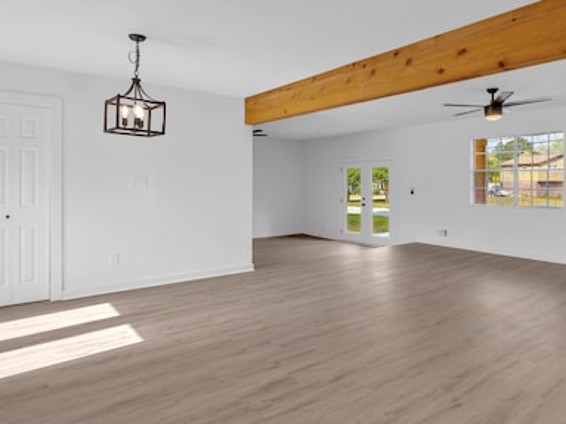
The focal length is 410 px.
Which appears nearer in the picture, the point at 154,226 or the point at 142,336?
the point at 142,336

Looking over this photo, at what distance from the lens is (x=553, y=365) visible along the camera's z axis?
2.72 metres

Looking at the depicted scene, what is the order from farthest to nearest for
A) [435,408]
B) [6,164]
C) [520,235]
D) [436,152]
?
[436,152], [520,235], [6,164], [435,408]

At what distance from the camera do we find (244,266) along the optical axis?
625cm

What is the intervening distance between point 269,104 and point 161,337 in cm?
317

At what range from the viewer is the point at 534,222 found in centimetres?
632

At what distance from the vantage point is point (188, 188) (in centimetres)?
574

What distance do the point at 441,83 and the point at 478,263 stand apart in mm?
3812

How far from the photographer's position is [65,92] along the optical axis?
5.01 metres

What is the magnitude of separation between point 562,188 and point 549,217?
1.70 ft

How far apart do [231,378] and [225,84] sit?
3559mm

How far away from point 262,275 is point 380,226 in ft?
13.8

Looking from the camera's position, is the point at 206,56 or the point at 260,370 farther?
the point at 206,56

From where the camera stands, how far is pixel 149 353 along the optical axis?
11.2 feet

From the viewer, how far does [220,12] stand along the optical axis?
3.02m

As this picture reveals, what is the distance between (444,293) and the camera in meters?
4.64

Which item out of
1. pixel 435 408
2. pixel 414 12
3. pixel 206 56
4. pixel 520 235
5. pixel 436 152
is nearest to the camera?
pixel 435 408

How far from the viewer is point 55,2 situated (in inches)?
119

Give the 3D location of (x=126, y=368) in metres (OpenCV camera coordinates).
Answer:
(-1.06, 1.08, 3.19)

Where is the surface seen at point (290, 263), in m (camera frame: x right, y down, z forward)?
(0.17, 0.82, 6.86)

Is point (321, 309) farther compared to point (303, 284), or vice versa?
point (303, 284)

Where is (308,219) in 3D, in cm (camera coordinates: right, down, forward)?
(72, 17, 1094)

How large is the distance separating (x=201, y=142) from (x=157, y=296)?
80.7 inches
